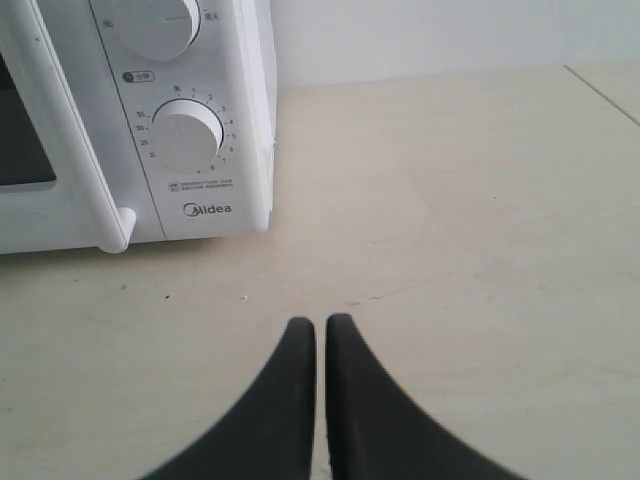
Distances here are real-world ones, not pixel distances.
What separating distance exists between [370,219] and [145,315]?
0.648 ft

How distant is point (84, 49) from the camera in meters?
0.29

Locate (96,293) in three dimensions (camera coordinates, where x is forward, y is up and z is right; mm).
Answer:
(380, -56, -170)

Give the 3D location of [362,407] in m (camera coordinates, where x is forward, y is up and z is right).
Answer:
(0.077, -0.029, 0.007)

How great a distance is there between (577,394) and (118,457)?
26.1cm

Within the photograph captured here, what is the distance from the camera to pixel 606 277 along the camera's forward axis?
355 millimetres

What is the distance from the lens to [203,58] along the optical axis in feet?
0.98

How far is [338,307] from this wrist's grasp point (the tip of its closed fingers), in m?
0.23

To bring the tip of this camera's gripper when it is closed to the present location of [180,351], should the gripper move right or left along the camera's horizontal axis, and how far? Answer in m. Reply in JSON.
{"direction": "left", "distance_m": 0.093}

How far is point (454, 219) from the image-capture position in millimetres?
421

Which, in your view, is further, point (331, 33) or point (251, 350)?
point (331, 33)

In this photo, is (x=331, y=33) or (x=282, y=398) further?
(x=331, y=33)

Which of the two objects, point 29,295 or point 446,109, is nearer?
point 29,295

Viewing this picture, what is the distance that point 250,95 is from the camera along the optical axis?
333mm

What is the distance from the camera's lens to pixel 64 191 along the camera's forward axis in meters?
0.36

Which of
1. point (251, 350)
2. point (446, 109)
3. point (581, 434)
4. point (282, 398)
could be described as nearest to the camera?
point (282, 398)

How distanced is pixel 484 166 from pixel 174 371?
34.0cm

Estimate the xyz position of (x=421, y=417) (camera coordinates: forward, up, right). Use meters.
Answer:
(0.075, -0.030, 0.016)

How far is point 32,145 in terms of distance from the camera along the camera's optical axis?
0.34 metres

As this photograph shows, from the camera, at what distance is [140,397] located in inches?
11.98

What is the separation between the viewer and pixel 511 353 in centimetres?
31.0

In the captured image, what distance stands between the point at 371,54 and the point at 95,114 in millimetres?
416

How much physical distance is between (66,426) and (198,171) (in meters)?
0.18

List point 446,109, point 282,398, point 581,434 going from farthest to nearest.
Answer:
1. point 446,109
2. point 581,434
3. point 282,398

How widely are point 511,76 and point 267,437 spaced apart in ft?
2.23

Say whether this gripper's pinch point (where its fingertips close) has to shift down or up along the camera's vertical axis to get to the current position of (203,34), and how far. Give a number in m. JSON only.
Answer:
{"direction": "up", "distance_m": 0.143}

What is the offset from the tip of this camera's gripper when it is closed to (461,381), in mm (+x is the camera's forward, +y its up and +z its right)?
(176, -63, 84)
